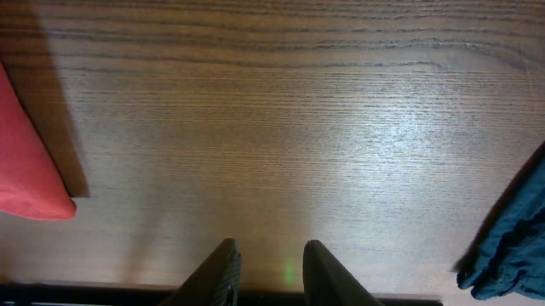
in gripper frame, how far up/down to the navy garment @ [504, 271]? down 5.3 in
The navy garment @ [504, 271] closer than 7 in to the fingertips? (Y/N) N
